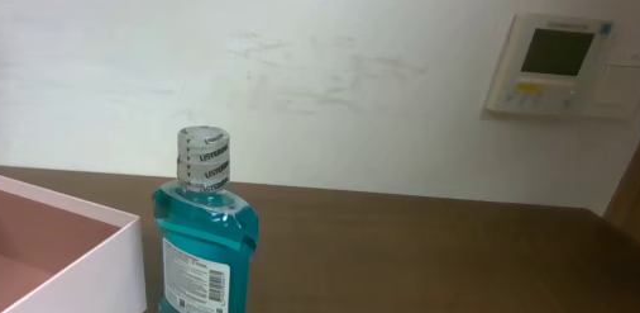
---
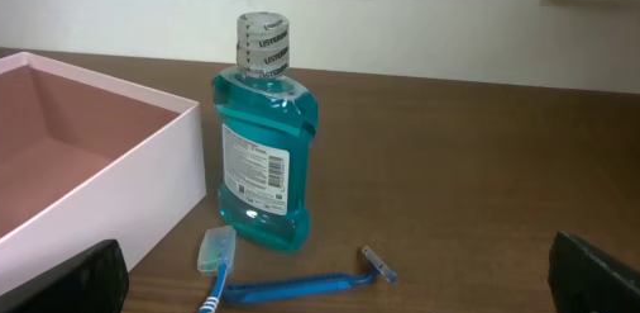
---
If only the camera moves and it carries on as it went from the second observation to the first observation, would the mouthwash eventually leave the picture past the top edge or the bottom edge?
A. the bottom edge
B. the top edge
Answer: A
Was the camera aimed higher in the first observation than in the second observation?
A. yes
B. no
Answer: A
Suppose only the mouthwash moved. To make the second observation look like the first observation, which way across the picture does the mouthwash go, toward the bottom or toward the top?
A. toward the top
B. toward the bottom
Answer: B
